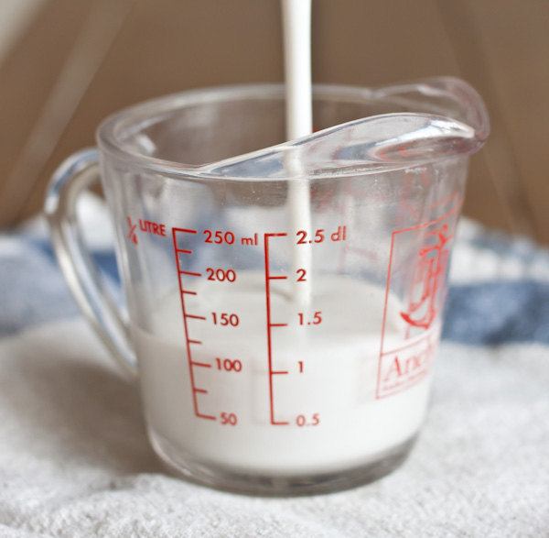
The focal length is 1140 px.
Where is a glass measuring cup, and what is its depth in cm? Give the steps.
Position in the image: (246, 279)
Endpoints: (228, 488), (319, 89)
Size in pixels = sqrt((319 - 228)**2 + (488 - 89)**2) = 409 px
Real size ~ 9.5 cm
Depth = focal length * real size / size in pixels = 1140 * 9.5 / 409 = 26.5 cm
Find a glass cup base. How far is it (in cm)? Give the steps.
Position in the image: (277, 482)
Endpoints: (167, 469), (396, 467)
Size in pixels = sqrt((396 - 167)**2 + (469 - 467)**2) = 229 px
Real size ~ 5.6 cm
Depth = focal length * real size / size in pixels = 1140 * 5.6 / 229 = 27.9 cm
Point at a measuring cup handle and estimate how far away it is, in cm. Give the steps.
Position in the image: (80, 255)
Endpoints: (60, 165), (132, 376)
Size in pixels = sqrt((132 - 60)**2 + (376 - 165)**2) = 223 px
Real size ~ 6.1 cm
Depth = focal length * real size / size in pixels = 1140 * 6.1 / 223 = 31.2 cm
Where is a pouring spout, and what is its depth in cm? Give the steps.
Position in the image: (377, 136)
Endpoints: (199, 171), (484, 111)
Size in pixels = sqrt((484 - 199)**2 + (171 - 111)**2) = 291 px
Real size ~ 6.3 cm
Depth = focal length * real size / size in pixels = 1140 * 6.3 / 291 = 24.7 cm
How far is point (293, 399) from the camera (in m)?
0.263
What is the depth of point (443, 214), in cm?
26.8
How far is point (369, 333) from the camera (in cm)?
26.3
